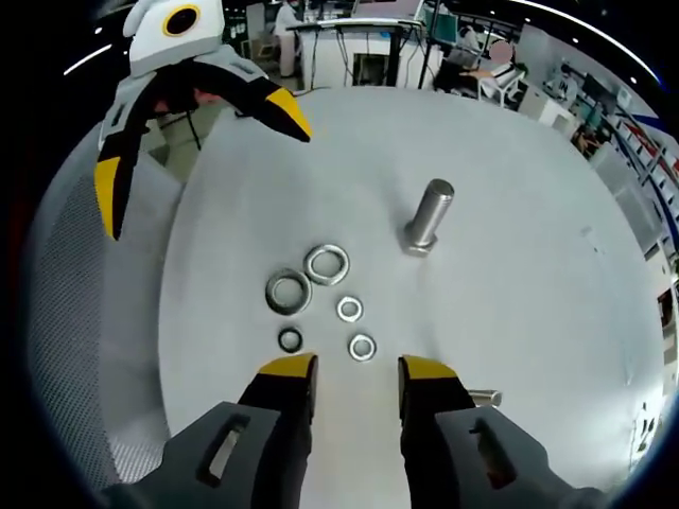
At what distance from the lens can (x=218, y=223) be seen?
0.617ft

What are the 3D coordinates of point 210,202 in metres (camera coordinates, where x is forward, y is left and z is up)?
(0.202, 0.148, 0.061)

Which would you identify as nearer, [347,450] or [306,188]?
[347,450]

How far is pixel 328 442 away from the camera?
0.108 m

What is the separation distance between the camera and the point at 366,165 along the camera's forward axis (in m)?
0.230

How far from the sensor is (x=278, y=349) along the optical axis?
0.454ft

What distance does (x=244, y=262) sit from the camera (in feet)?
0.556

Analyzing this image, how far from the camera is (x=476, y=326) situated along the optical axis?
14.8cm

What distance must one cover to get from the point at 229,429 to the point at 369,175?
232 mm

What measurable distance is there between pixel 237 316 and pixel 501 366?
20.7 cm

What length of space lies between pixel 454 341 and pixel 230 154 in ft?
1.059

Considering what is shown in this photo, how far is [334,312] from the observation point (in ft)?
0.503

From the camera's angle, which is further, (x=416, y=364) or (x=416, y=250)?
(x=416, y=250)

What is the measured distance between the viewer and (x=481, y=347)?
0.140 metres

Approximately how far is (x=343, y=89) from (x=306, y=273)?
1.339ft

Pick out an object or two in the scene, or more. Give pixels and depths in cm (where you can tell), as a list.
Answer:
- large bolt [427, 218]: 14.6 cm
- mesh chair [85, 350]

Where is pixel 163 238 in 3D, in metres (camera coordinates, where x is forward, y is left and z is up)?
(0.184, 0.203, 0.023)
